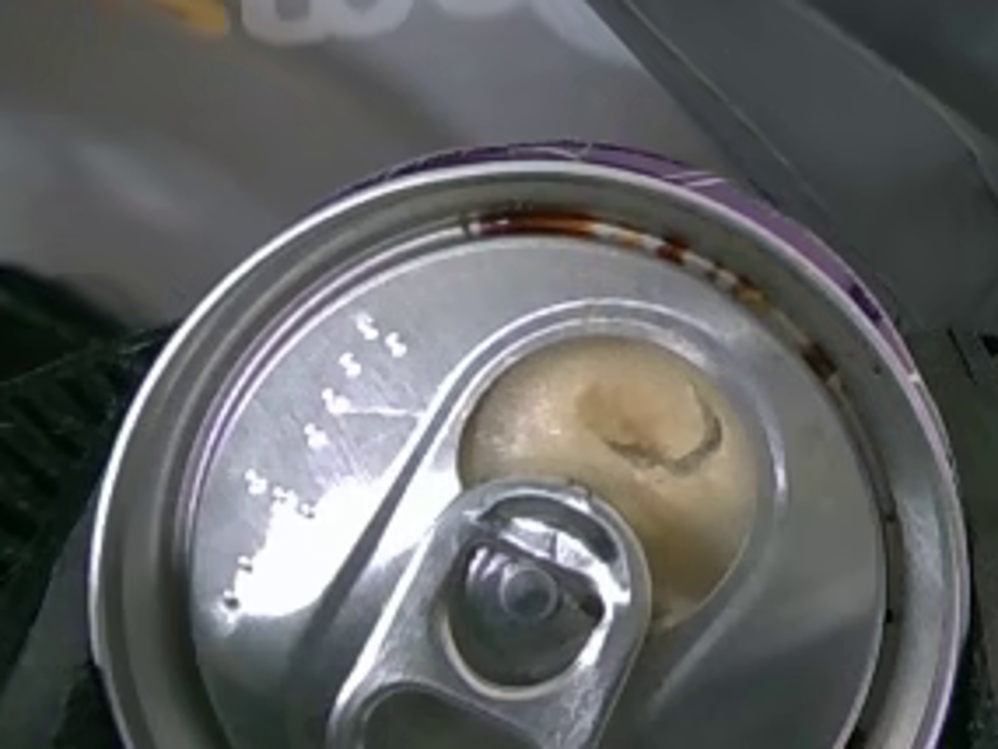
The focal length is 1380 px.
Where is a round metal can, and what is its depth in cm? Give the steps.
Location: (527, 561)
Edge pixels: (132, 748), (941, 424)
Apparent size = √((941 - 132)² + (748 - 424)²) = 871 px
True size ≈ 5.3 cm
Depth = focal length · true size / apparent size = 1380 · 5.3 / 871 = 8.4 cm
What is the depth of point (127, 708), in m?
0.08
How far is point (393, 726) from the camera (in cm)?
8.3
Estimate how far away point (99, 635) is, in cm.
8.1
